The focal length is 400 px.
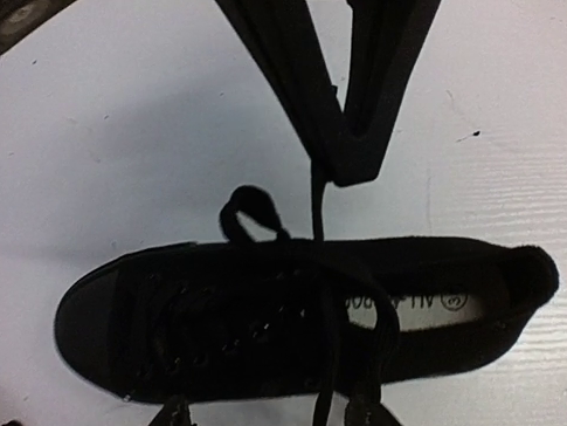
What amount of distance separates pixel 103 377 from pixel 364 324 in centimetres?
13.4

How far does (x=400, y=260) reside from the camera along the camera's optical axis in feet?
0.536

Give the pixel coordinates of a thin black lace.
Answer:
(316, 210)

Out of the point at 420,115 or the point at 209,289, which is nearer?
the point at 209,289

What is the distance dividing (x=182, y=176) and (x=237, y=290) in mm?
121

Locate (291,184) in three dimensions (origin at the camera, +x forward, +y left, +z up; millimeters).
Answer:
(242, -5, 17)

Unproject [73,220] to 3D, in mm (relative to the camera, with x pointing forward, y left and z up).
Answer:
(279, 163, -6)

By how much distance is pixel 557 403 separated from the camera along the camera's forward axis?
0.511ft

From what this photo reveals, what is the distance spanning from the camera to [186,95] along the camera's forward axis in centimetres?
29.6

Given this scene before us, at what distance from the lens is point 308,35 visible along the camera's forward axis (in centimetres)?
9.1

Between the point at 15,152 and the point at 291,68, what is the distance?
36.6cm

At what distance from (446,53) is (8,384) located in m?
0.411

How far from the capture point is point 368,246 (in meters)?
0.181

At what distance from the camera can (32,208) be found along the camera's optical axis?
298mm

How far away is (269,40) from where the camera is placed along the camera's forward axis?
91 millimetres

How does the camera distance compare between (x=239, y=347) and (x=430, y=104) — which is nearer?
(x=239, y=347)

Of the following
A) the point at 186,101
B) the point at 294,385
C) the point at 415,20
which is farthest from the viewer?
the point at 186,101

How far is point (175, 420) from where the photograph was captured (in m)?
0.078
